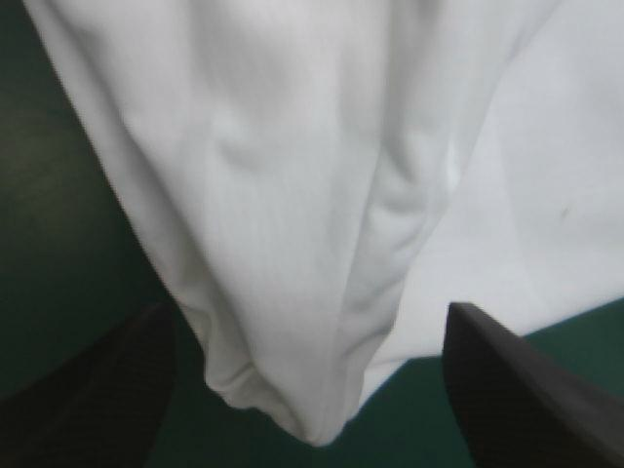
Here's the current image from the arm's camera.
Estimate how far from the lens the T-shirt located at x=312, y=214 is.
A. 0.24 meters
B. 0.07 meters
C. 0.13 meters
C. 0.13 meters
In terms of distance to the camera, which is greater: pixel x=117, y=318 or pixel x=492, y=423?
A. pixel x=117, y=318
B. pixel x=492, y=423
A. pixel x=117, y=318
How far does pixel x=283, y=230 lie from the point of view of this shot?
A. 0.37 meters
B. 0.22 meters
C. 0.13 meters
C. 0.13 meters
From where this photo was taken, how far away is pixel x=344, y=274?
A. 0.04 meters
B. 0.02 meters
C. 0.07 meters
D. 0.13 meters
D. 0.13 meters
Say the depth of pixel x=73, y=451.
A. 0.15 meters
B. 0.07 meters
B. 0.07 meters
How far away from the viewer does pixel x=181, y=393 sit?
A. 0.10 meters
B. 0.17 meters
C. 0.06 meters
B. 0.17 meters
